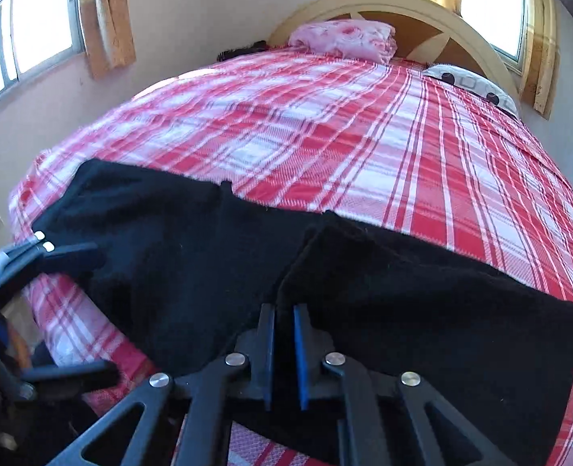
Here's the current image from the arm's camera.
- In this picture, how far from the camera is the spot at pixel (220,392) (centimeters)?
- approximately 5.9 cm
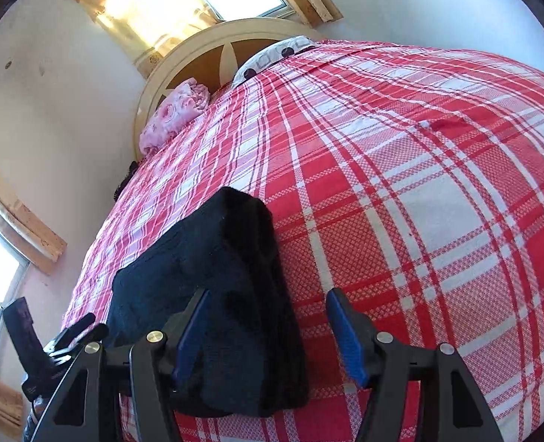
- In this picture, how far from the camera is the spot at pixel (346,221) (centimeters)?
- approximately 16.0 cm
